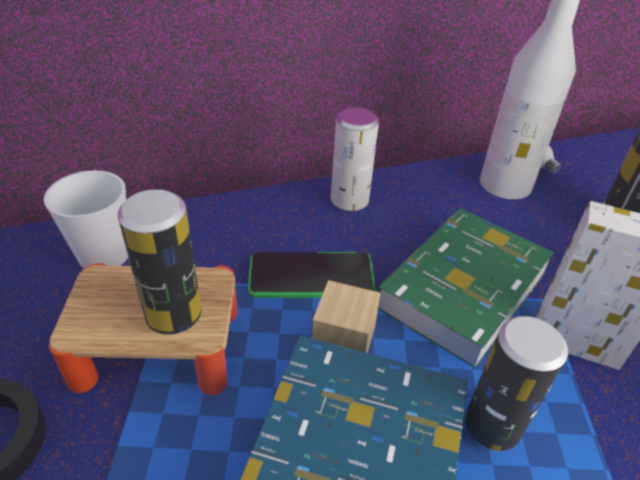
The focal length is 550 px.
Input: Is the distance from the camera to the book at <464, 285> greater than the distance to the can at <161, 260>? Answer yes or no.
Output: yes
Input: In this picture, how far from the camera is the cup at <93, 228>? Measure in centimetres. Digits only.
Output: 60.2
Input: Tell me the distance from the viewpoint to the box at <598, 287>. Measure in centimetres. Digits only.
Output: 52.4
Input: Which of the spot at pixel <384, 352> and the spot at pixel <368, 385> is at the greater distance from the camera?
Output: spot at pixel <384, 352>
Input: What's the distance to the spot at pixel <436, 271> from the camera position? Measure in centimetres. Digits only.
Output: 62.6
